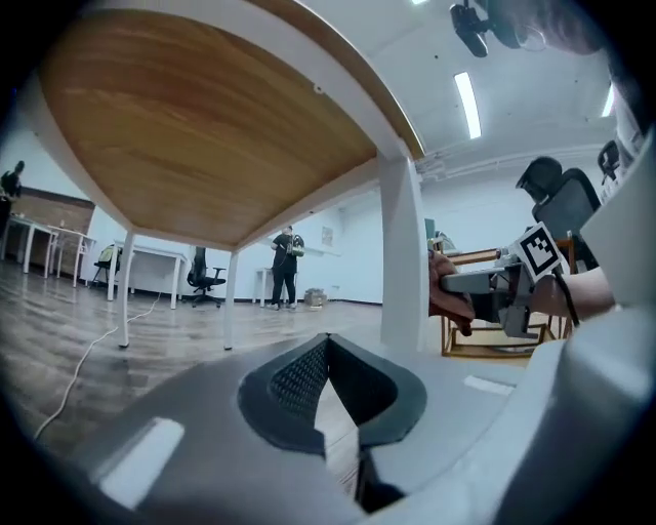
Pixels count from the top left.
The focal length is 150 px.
The segment joining the spot at pixel [282, 335] and the table leg at [401, 255] has a length of 1.41 meters.
The distance from the spot at pixel [334, 235] to the spot at pixel [285, 173] is 4.52 meters.
Taking depth into account, the spot at pixel [310, 252] and the spot at pixel [377, 284] are 1.97 meters apart.
From the lens, the spot at pixel [300, 193] is about 0.38 meters away.
Seen from the camera, the spot at pixel [377, 284] lies further off than the table leg at [401, 255] by about 3.65 meters.
The picture puts the spot at pixel [310, 252] at a depth of 4.14 meters.
The depth of the spot at pixel [338, 285] minus the depth of the spot at pixel [282, 335] comes out to 3.42 meters.
Between the spot at pixel [300, 193] and the spot at pixel [338, 285], the distance is 4.46 meters.
